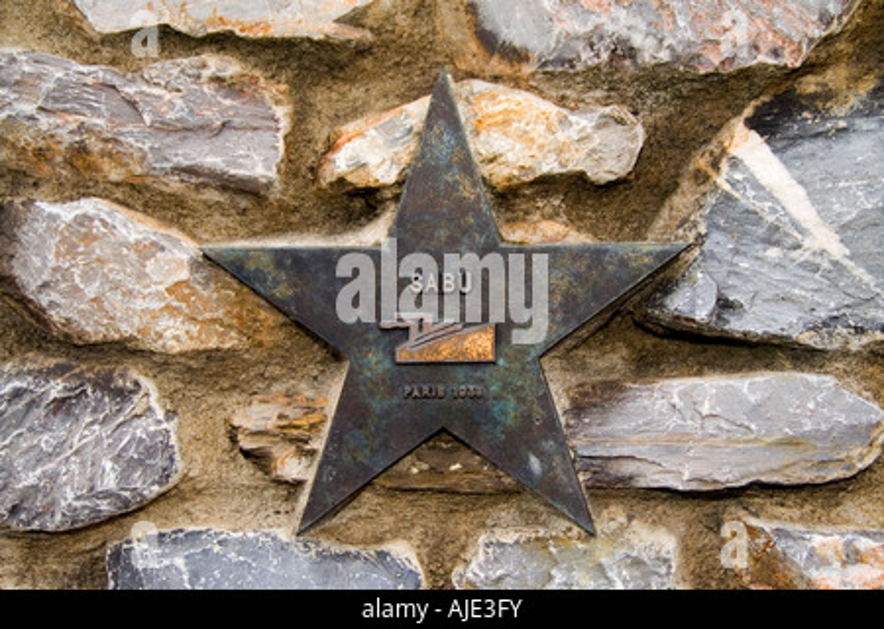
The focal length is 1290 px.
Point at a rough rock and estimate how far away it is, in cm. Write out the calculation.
Location: (496, 140)
Edges: (323, 160), (641, 136)
Size in pixels = √((641 − 323)² + (160 − 136)²) = 319 px
Real size ≈ 27.0 cm
Depth = focal length × real size / size in pixels = 1290 × 27.0 / 319 = 109.2 cm
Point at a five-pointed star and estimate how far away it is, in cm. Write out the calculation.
Location: (374, 346)
Edges: (441, 429), (448, 79)
Size in pixels = √((448 − 441)² + (429 − 79)²) = 350 px
Real size ≈ 29.4 cm
Depth = focal length × real size / size in pixels = 1290 × 29.4 / 350 = 108.4 cm
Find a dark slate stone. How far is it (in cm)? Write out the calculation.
Location: (252, 565)
Edges: (110, 561), (417, 569)
Size in pixels = √((417 − 110)² + (569 − 561)²) = 307 px
Real size ≈ 26.0 cm
Depth = focal length × real size / size in pixels = 1290 × 26.0 / 307 = 109.3 cm
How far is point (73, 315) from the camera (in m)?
1.093
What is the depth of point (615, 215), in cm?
111.6
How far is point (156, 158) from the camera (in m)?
1.093
